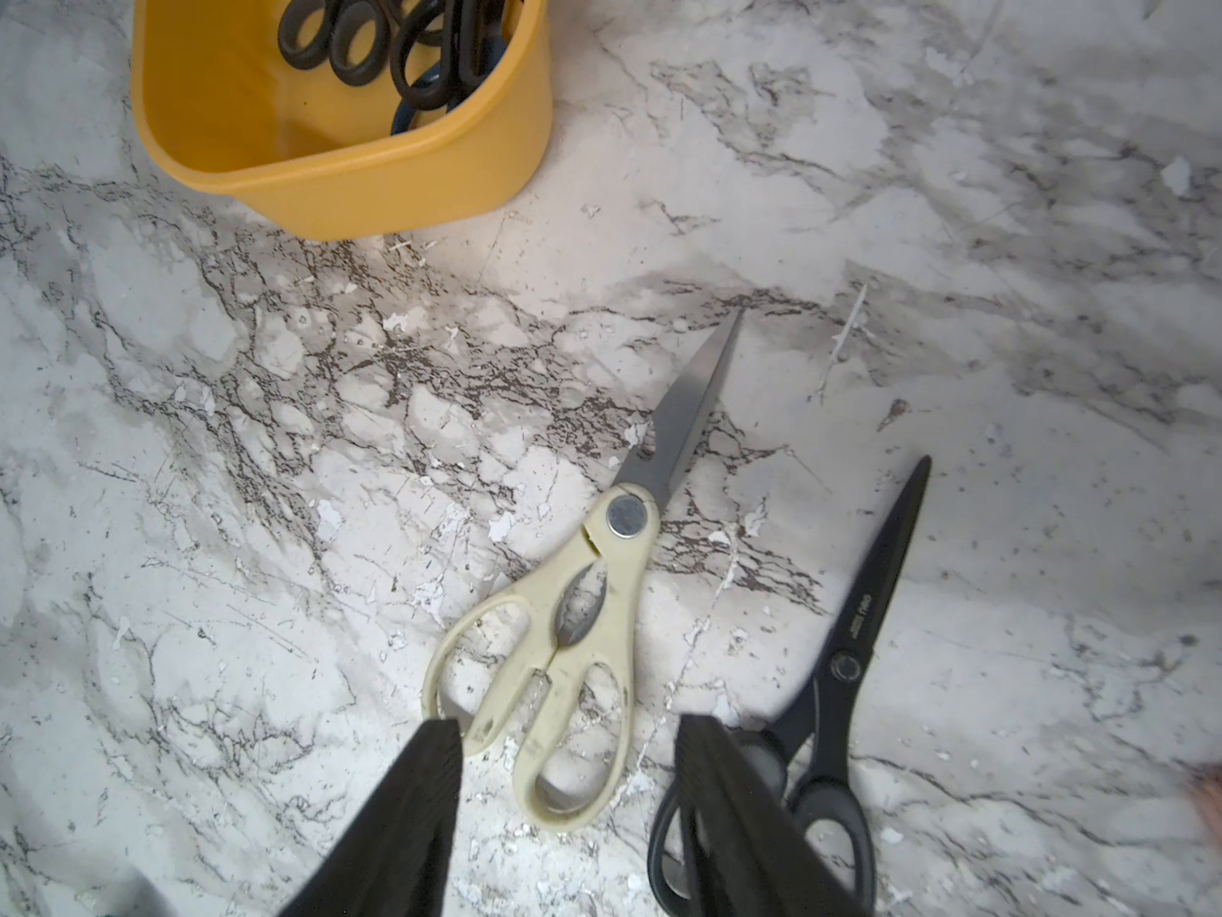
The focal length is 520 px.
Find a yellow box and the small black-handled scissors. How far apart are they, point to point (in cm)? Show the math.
Yellow box: pixel (265, 132), depth: about 24.6 cm
Small black-handled scissors: pixel (819, 716), depth: about 17.6 cm
Gap across the image: about 32.0 cm
Depth gap = 24.6 - 17.6 = 7.0 cm
Total distance = sqrt(gap across the image^2 + depth gap^2) = sqrt(32.0^2 + 7.0^2) = 32.8 cm
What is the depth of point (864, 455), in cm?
18.6
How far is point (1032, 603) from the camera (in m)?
0.17
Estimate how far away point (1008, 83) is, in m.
0.19
